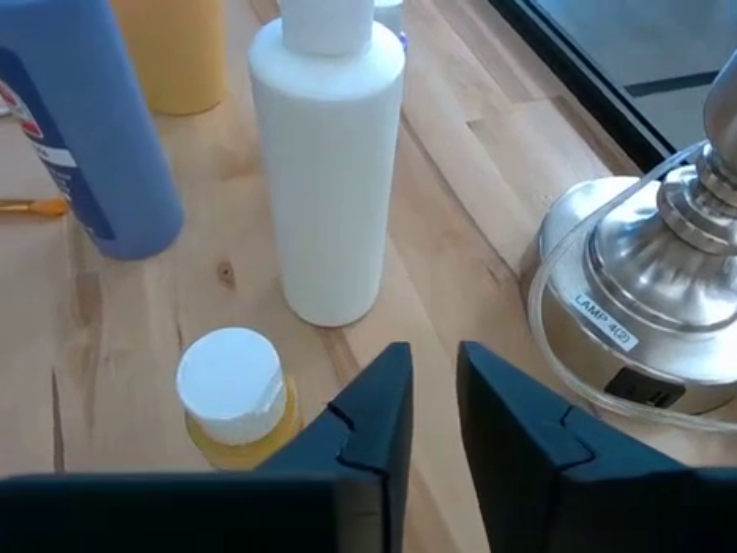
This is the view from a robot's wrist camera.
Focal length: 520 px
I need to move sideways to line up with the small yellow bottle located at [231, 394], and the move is 0.053 m left.
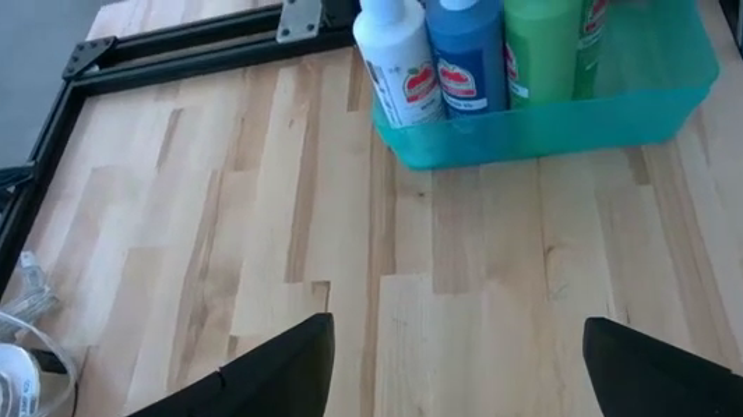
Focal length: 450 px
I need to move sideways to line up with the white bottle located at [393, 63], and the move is 0.028 m left.
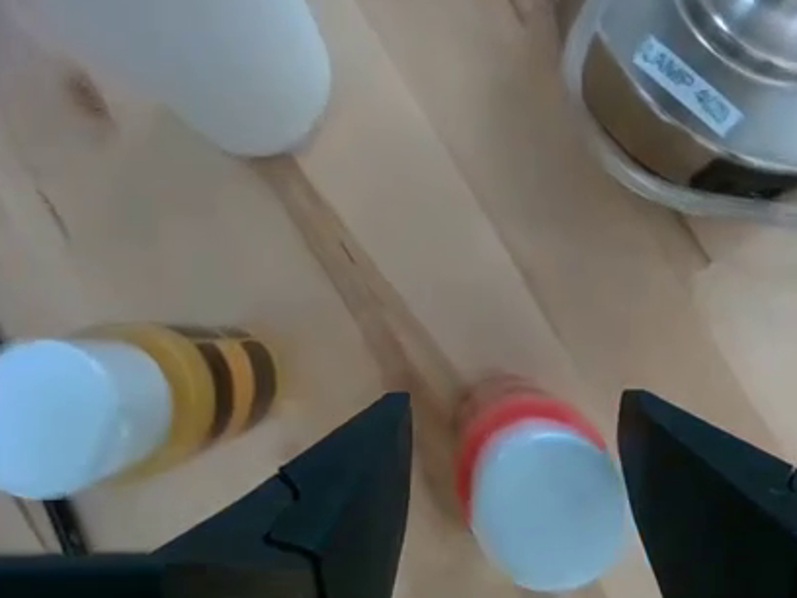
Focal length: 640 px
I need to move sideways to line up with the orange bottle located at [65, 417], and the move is 0.078 m left.
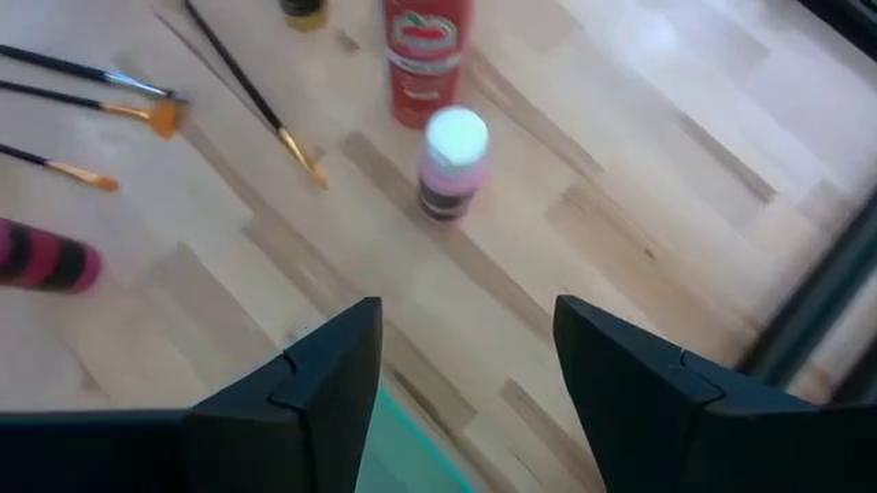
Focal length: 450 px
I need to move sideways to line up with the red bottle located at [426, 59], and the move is 0.016 m left.
